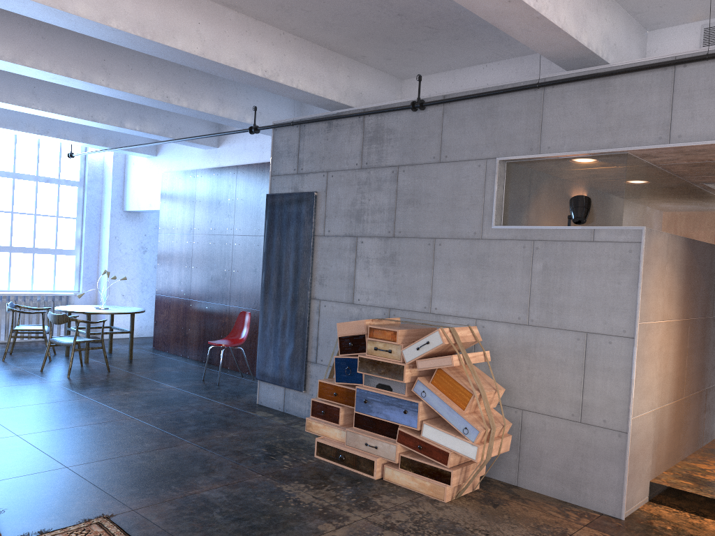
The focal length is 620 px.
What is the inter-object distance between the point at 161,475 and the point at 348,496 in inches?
58.8

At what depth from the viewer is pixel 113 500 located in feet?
14.2

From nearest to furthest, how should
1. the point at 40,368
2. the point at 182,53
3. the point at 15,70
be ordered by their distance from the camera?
1. the point at 182,53
2. the point at 15,70
3. the point at 40,368

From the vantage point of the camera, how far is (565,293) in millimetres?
4850

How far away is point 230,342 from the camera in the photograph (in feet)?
28.3

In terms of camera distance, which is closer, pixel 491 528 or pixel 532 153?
pixel 491 528

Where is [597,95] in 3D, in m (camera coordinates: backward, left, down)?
(-4.71, -1.63, -1.42)

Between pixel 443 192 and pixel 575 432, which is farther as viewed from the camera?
pixel 443 192

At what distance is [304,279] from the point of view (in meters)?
6.84

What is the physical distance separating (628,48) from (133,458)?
5.40 m

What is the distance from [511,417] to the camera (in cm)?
514

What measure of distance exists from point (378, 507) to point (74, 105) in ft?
22.4

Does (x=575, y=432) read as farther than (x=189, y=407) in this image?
No

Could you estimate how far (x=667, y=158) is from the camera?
4.82 metres

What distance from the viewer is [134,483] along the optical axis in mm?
4650

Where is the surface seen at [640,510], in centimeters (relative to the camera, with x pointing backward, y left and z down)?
(-472, -196, 175)

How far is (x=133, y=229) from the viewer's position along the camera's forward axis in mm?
12230

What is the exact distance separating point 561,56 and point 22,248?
33.6ft

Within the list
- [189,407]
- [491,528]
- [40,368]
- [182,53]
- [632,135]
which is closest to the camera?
[491,528]

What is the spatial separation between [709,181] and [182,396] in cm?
621

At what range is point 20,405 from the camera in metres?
6.66

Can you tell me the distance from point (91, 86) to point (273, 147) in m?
2.01

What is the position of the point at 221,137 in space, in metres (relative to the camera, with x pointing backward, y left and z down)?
(-9.86, 2.59, -2.30)
